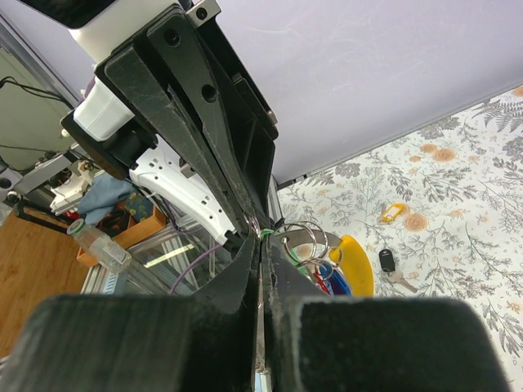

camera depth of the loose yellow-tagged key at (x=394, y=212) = 23.6 inches
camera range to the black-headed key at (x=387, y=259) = 21.0 inches
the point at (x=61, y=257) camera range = 81.2 inches
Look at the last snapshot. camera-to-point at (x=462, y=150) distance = 24.9 inches
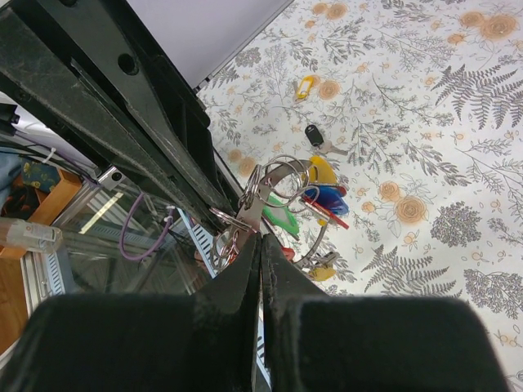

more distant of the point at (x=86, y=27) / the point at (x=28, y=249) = the point at (x=28, y=249)
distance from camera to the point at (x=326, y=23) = 24.6 inches
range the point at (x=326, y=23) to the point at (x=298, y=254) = 17.9 inches
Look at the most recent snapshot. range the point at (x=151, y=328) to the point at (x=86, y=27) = 5.8 inches
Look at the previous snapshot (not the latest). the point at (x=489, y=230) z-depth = 19.7 inches
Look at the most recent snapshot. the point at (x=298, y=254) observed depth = 19.8 inches
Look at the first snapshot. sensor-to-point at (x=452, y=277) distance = 18.7 inches
